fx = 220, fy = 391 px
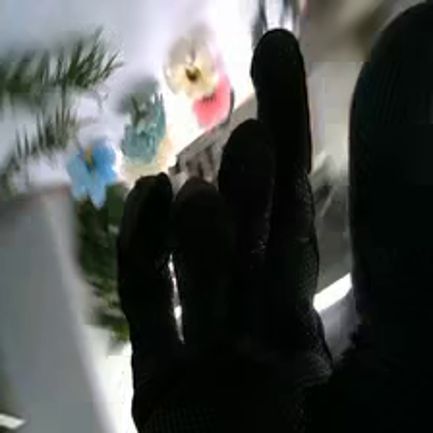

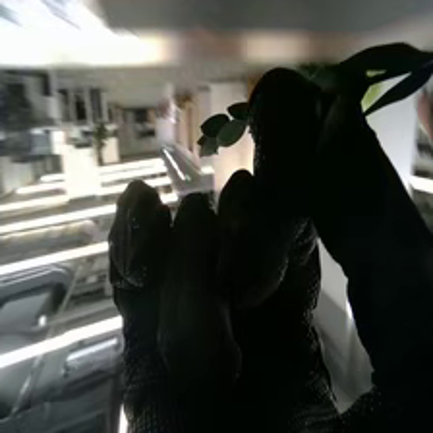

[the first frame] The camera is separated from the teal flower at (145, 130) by 0.19 metres.
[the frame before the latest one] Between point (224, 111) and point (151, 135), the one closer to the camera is point (151, 135).
